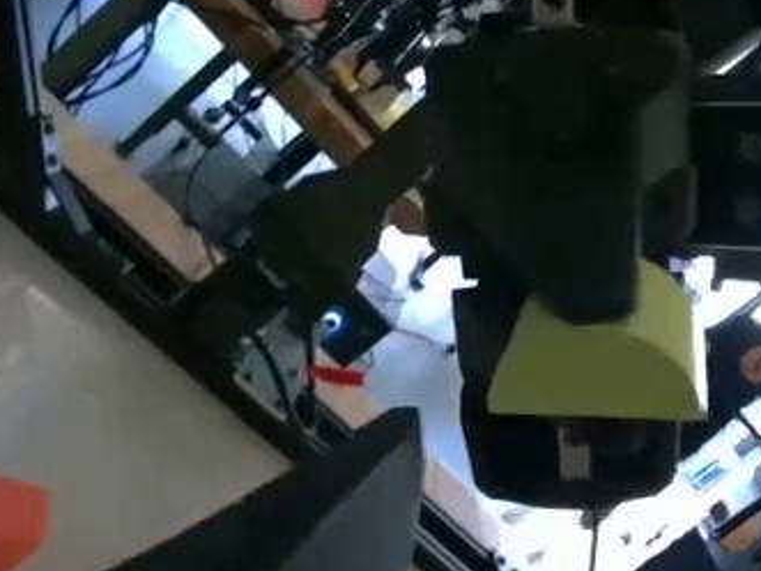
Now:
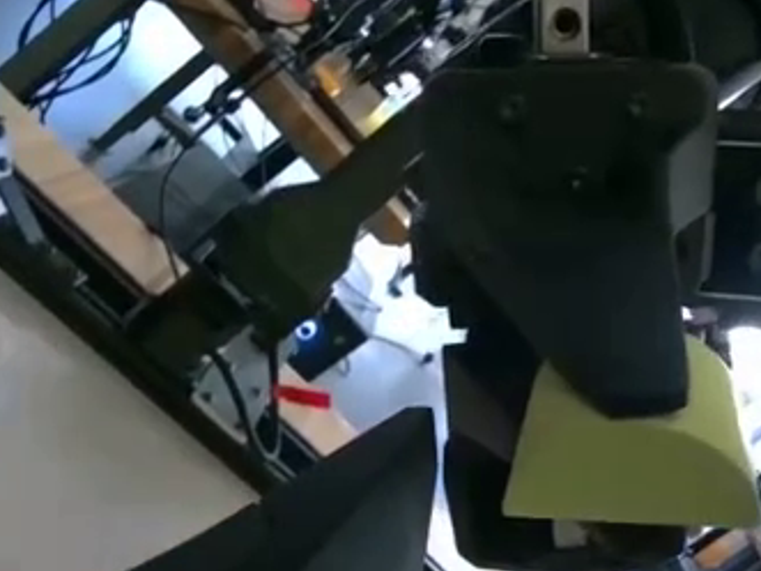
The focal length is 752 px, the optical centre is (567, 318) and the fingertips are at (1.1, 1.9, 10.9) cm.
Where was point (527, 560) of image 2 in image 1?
[536, 491]
